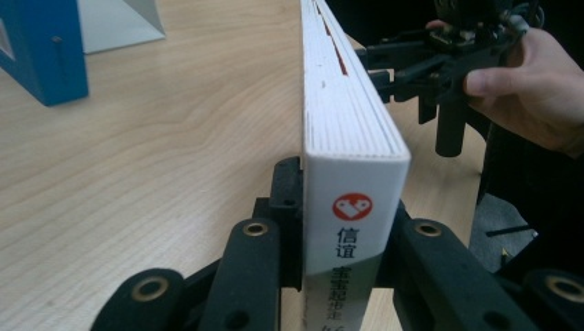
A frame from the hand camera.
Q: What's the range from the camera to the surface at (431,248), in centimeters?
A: Roughly 6.6 centimeters from the viewpoint.
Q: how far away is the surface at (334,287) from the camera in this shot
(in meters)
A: Maybe 0.076 meters.
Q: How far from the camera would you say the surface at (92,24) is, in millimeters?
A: Depth: 258 millimeters.
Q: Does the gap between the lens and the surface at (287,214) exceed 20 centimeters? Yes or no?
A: No.
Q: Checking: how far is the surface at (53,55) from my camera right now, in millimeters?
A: 175 millimeters, roughly.
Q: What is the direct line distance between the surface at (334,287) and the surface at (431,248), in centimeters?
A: Around 2.6 centimeters, point to point.
